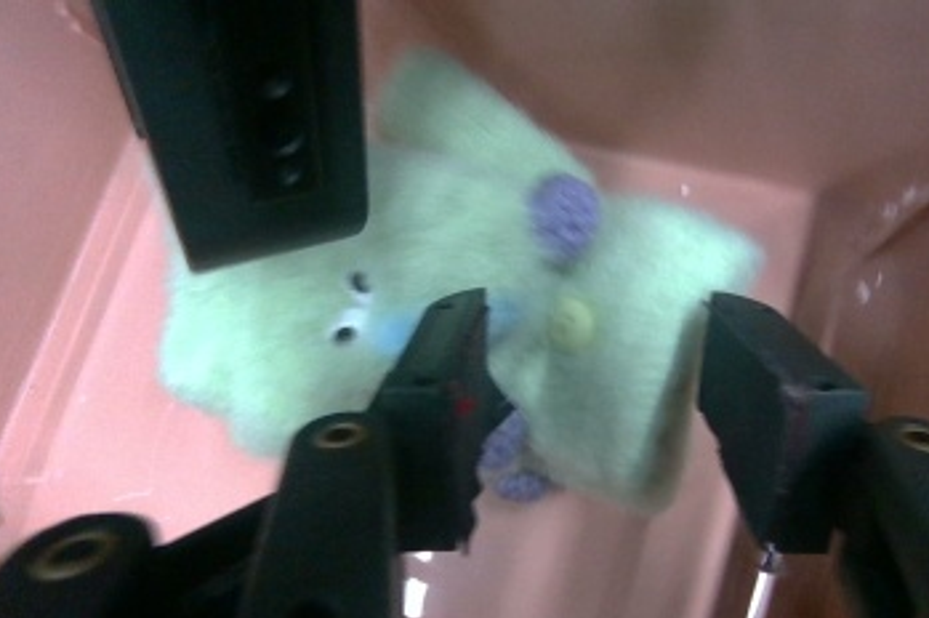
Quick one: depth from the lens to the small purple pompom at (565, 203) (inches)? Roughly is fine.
The depth is 4 in.
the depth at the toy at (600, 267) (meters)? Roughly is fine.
I'd estimate 0.10 m.
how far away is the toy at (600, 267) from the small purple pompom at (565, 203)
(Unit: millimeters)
I get 13 mm.
